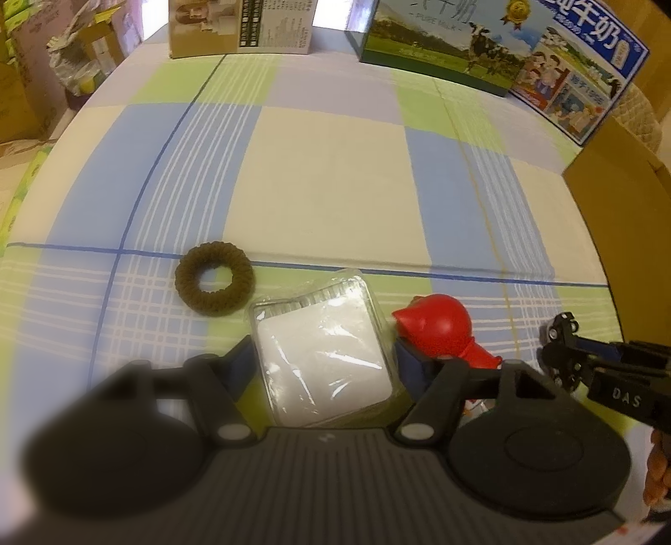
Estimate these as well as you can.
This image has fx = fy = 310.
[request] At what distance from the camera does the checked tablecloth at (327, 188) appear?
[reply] 23.5 cm
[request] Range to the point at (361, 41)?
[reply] 34.0 cm
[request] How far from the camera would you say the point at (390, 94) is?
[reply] 32.6 cm
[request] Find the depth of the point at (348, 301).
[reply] 14.2 cm
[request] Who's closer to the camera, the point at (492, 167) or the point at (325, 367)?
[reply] the point at (325, 367)
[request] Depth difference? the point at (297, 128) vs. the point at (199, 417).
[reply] 19.7 cm
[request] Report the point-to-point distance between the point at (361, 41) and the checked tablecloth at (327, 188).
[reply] 27.0 cm
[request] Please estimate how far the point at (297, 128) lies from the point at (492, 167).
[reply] 21.4 cm
